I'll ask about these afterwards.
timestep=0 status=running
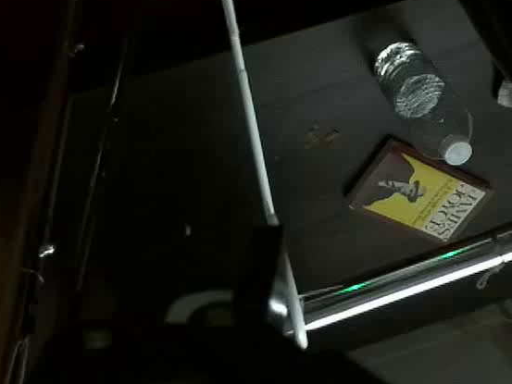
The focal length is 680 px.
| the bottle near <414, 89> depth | 73.3cm |
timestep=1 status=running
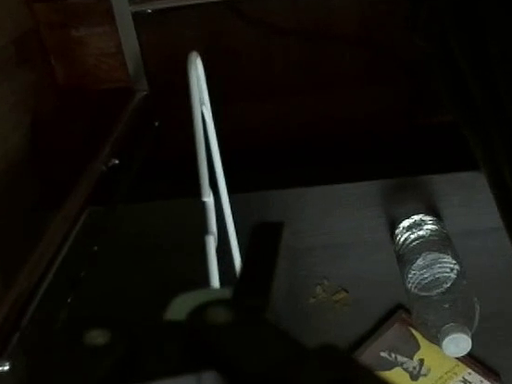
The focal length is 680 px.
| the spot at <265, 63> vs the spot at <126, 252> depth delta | 33.0cm |
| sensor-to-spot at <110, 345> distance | 11.1cm |
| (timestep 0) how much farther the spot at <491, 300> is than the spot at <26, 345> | 60.1cm |
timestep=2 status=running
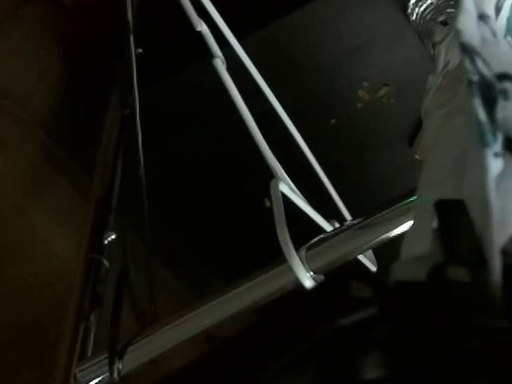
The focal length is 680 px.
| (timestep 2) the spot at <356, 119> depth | 86.6cm |
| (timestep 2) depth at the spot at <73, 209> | 97.8cm |
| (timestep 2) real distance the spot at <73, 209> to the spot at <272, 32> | 39.0cm |
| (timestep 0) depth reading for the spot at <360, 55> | 77.7cm |
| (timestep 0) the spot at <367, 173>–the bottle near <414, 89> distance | 16.4cm |
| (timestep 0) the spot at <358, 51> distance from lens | 77.4cm |
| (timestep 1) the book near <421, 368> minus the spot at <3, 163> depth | -16.3cm |
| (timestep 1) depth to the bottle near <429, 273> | 70.8cm |
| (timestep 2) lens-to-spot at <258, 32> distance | 78.8cm |
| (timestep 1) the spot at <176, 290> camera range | 82.9cm |
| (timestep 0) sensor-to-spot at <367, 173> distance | 86.7cm |
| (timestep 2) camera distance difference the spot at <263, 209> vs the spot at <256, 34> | 16.5cm |
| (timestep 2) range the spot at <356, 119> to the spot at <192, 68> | 21.6cm |
